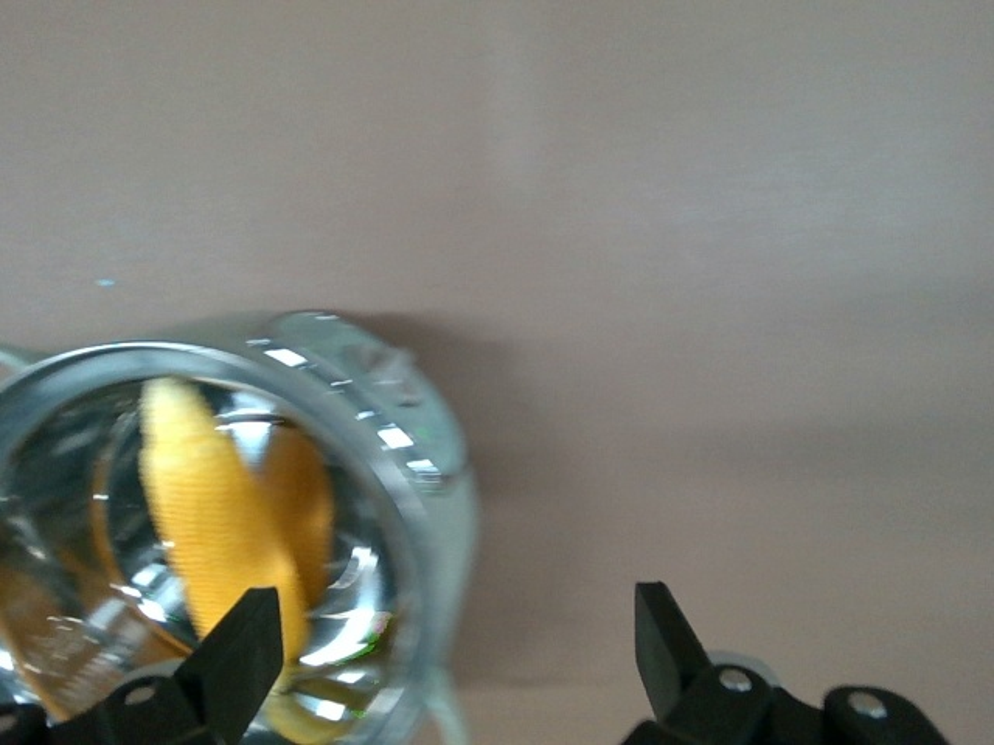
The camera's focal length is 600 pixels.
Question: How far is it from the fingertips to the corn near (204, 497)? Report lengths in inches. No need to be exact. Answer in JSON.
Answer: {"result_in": 6}

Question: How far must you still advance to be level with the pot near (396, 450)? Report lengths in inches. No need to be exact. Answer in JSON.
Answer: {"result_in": 4}

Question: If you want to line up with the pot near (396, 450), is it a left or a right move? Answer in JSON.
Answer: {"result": "left"}

